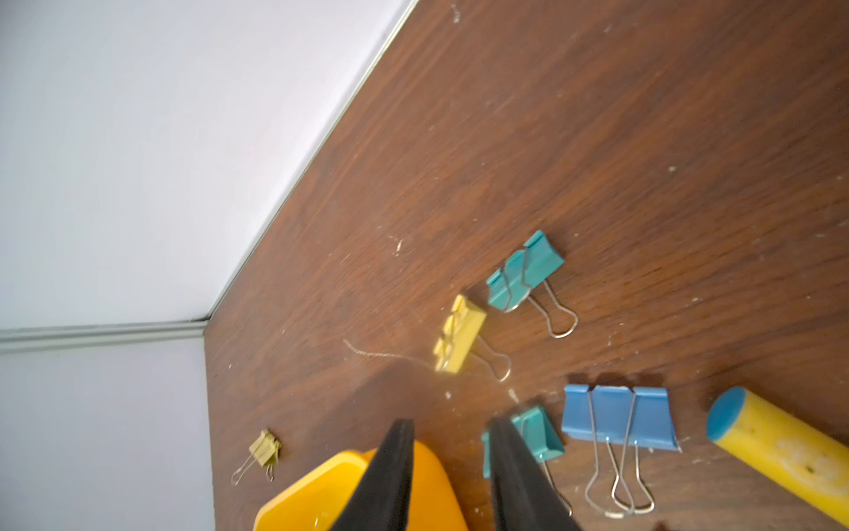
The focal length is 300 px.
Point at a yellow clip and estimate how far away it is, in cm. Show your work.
Pixel: (464, 323)
Edges: (442, 371), (472, 303)
Apparent size = sqrt((472 - 442)^2 + (371 - 303)^2) = 74 px
True size ≈ 5.3 cm
Depth = focal length * true size / apparent size = 300 * 5.3 / 74 = 21.5 cm
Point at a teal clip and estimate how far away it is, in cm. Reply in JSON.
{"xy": [532, 423], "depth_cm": 18.6}
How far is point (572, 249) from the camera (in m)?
0.187
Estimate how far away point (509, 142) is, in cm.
22.2
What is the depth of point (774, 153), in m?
0.136
